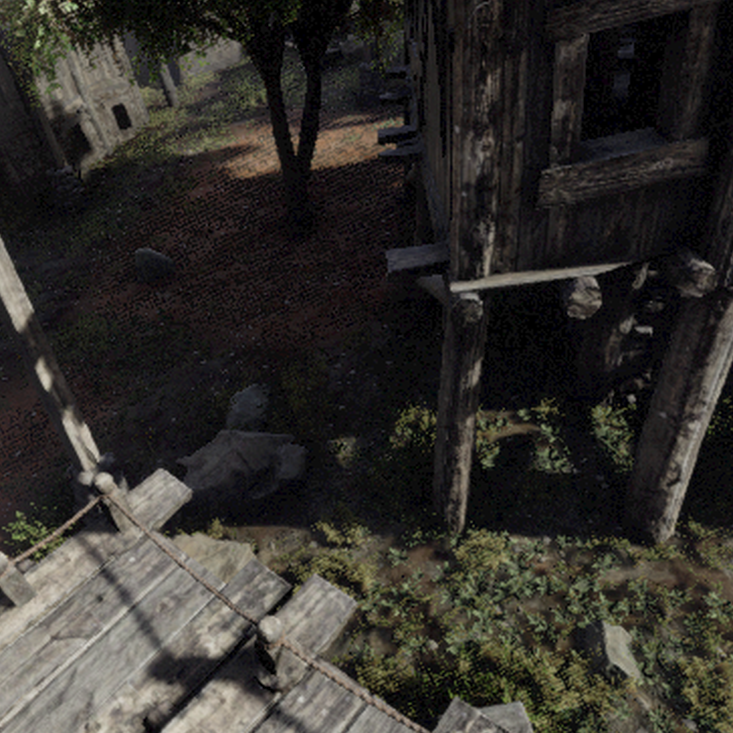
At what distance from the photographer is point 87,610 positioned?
5571 millimetres

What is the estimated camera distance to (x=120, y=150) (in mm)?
22165

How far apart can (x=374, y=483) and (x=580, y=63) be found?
553 cm

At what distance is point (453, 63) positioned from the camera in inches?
218

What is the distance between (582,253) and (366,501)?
14.1ft

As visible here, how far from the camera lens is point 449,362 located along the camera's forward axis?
23.0 feet

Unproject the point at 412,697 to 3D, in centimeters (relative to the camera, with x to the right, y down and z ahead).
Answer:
(43, 333, 646)

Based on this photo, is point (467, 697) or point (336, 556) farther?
point (336, 556)

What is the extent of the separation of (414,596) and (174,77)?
86.7 feet

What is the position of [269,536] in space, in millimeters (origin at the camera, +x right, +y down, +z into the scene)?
(-1360, 2319, 8599)

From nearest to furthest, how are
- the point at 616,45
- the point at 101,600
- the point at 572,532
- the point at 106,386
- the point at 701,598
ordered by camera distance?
the point at 101,600 < the point at 701,598 < the point at 572,532 < the point at 616,45 < the point at 106,386

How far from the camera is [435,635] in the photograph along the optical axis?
7.34 metres

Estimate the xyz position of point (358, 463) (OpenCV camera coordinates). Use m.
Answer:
(-0.18, 1.43, 9.47)

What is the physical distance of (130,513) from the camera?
18.7ft

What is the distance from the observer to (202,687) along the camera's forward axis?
200 inches

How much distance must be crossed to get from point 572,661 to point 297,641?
335cm

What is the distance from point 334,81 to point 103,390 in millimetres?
17500

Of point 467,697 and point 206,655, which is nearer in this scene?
point 206,655

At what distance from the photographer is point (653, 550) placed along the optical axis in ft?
25.8

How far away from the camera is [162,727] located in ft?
15.6

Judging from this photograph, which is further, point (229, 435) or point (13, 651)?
point (229, 435)

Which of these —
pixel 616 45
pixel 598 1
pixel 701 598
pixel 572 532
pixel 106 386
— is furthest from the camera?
pixel 106 386

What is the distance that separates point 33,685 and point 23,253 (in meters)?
14.6
